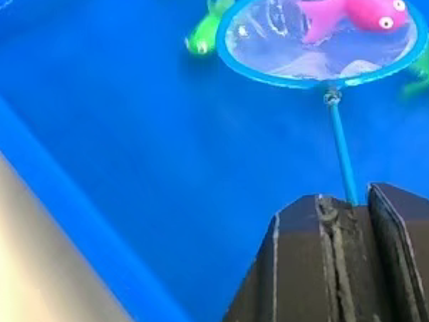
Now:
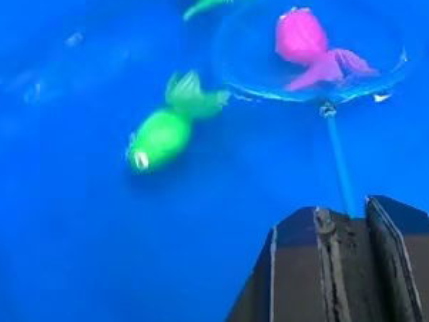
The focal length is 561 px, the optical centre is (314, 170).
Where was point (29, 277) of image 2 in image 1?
[199, 165]
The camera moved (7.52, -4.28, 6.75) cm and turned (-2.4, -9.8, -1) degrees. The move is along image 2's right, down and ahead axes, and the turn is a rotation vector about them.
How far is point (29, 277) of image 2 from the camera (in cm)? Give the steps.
Same point in image 1: (199, 165)
Lens distortion: small
Corrected for the turn = (199, 165) rotated by (2.4, 9.8, 1) degrees = (297, 141)
Disparity in x = 297 - 29 = 268 px
Pixels from centre = 297 - 314 = -17 px
Depth = (focal length × move right - pixels from centre × move ahead) / disparity = (561 × 7.52 - (-17) × 6.75) / 268 = (4218.72 - (-114.75)) / 268 = 4333.47 / 268 = 16.2 cm
